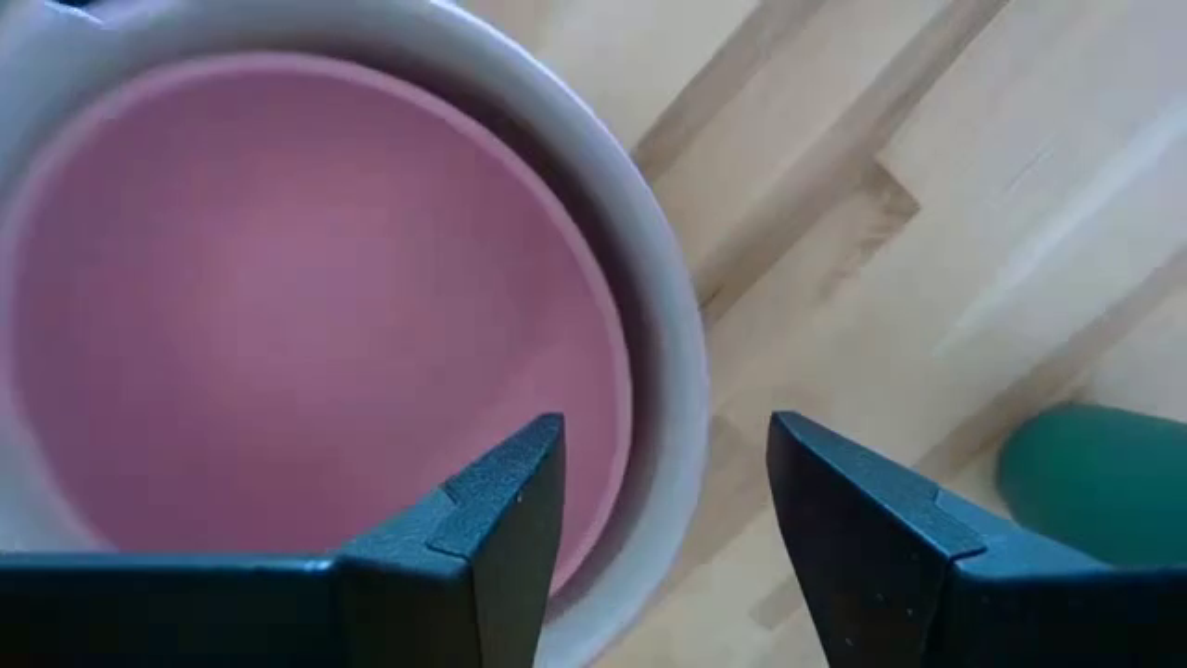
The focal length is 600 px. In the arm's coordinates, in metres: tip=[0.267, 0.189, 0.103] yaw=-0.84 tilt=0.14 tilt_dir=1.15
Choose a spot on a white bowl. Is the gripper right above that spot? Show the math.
White bowl: pixel (672, 353)
Spot straight below the gripper: (651, 403)
Error right in the picture ≈ 0.005 m
Error up in the picture ≈ 0.012 m
Picture right, in the arm's axes = (cos(yaw), sin(yaw)) = (cos(-0.84), sin(-0.84)) = (0.667, -0.745)
Picture up, in the arm's axes = (-sin(yaw), cos(yaw)) = (0.745, 0.667)
Move = error right * picture right + error up * picture up = 0.005 * (0.667, -0.745) + 0.012 * (0.745, 0.667) = (0.012, 0.004) m
Target = tip + move = (0.267, 0.189) + (0.012, 0.004) = (0.279, 0.193) m
Distance to move = sqrt(0.012^2 + 0.004^2) = 0.013 m
Lined up (within 0.02 m)? 0.013 < 0.02, so yes
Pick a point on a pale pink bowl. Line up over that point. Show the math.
Pale pink bowl: pixel (279, 318)
Spot straight below the gripper: (651, 403)
Error right in the picture ≈ -0.105 m
Error up in the picture ≈ 0.012 m
Picture right, in the arm's axes = (cos(yaw), sin(yaw)) = (cos(-0.84), sin(-0.84)) = (0.667, -0.745)
Picture up, in the arm's axes = (-sin(yaw), cos(yaw)) = (0.745, 0.667)
Move = error right * picture right + error up * picture up = -0.105 * (0.667, -0.745) + 0.012 * (0.745, 0.667) = (-0.061, 0.086) m
Target = tip + move = (0.267, 0.189) + (-0.061, 0.086) = (0.206, 0.275) m
Distance to move = sqrt((-0.061)^2 + 0.086^2) = 0.105 m
Lined up before the move (within 0.02 m)? 0.105 >= 0.02, so no
